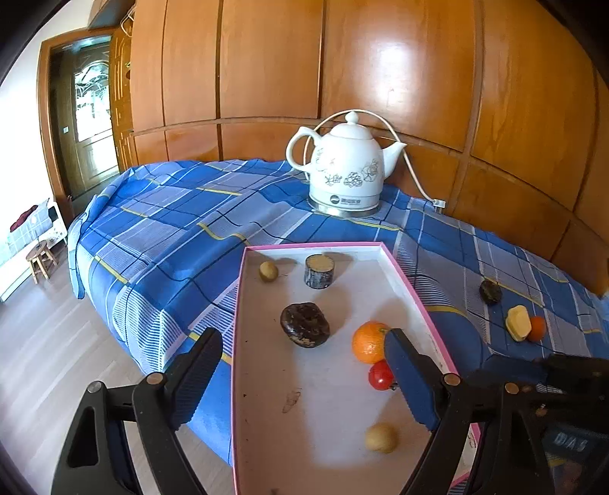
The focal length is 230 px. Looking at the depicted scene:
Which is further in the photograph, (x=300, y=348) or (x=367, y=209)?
(x=367, y=209)

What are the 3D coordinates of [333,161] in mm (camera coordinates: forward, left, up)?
(385, -56, 185)

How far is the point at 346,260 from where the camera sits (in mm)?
320

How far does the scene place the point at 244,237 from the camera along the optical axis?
1.125 ft

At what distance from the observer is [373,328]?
0.195 m

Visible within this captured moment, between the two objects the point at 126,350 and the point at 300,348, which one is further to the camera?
the point at 126,350

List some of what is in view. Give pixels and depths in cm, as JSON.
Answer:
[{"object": "tray", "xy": [361, 292], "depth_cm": 27.7}]

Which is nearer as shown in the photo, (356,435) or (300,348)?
(356,435)

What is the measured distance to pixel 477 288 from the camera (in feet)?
0.973

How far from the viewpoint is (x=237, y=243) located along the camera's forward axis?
12.92 inches

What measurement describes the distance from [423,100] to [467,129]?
0.123m

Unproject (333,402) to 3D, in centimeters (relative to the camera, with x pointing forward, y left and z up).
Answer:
(17.3, -2.6, -11.6)

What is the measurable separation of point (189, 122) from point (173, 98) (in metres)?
0.164

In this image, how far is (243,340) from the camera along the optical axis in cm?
21.4

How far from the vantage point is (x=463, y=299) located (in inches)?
10.84

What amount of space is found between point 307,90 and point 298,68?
0.243 ft

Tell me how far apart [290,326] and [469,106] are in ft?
1.928

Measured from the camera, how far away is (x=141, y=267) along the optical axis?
0.298 meters
